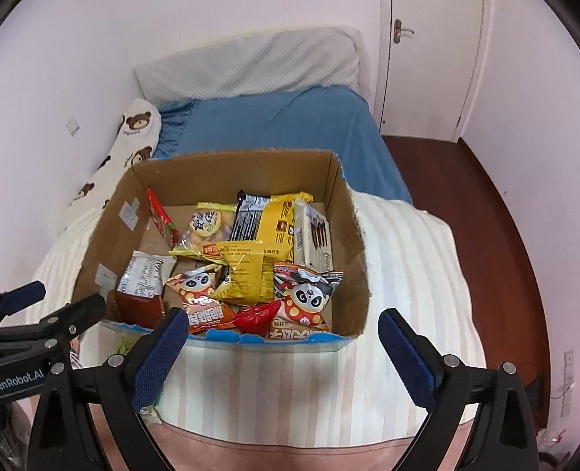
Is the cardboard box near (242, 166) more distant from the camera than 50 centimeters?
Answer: No
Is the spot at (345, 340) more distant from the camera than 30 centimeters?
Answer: No
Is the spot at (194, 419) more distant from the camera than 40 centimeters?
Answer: No
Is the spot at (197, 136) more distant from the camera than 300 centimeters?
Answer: No
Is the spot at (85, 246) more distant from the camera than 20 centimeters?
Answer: Yes
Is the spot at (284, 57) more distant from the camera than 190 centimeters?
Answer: No
